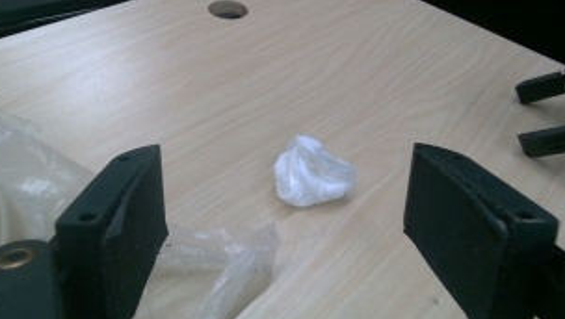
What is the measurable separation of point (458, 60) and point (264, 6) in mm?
240

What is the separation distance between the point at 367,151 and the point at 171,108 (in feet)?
0.576

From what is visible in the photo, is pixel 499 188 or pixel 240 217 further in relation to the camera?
pixel 240 217

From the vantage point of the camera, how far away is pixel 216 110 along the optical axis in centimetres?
36.1

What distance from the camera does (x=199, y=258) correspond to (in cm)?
24.1

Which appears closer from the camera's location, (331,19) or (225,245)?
(225,245)

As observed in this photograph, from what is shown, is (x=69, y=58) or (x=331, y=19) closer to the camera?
(x=69, y=58)

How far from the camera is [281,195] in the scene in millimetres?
289

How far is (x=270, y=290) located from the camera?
255 millimetres

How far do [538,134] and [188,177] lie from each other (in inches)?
11.70

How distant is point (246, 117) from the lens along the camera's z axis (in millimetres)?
360

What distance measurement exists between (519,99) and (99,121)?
1.361 ft

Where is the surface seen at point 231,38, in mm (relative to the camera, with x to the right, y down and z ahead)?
(-58, -138, 449)

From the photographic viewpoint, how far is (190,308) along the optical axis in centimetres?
23.6

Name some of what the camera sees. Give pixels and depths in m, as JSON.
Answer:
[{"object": "crumpled white wad", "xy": [309, 171], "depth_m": 0.294}]

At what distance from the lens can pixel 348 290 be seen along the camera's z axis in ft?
0.866

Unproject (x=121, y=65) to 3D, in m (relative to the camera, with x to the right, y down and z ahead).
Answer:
(-0.160, -0.093, 0.386)

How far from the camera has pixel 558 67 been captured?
0.497m
